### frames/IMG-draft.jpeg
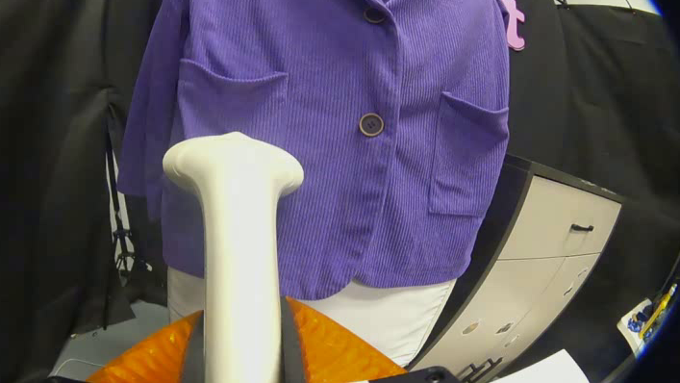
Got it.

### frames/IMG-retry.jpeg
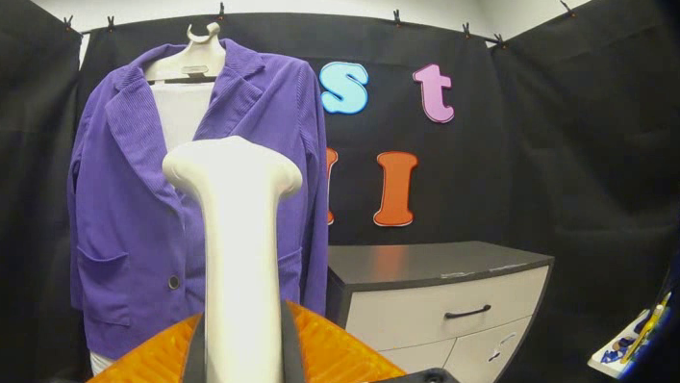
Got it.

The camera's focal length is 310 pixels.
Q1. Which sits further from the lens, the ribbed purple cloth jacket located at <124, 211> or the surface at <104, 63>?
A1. The surface at <104, 63>.

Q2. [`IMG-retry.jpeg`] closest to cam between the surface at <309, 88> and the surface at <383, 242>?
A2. The surface at <309, 88>.

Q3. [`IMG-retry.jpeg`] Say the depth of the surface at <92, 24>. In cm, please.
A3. ~108.7 centimeters.

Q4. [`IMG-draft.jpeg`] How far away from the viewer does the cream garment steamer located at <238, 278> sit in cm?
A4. ~11.8 centimeters.

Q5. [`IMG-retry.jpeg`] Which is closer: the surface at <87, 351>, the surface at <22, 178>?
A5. The surface at <22, 178>.

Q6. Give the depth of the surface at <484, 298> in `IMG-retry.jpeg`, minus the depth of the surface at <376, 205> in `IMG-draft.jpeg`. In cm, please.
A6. 27.3 centimeters.

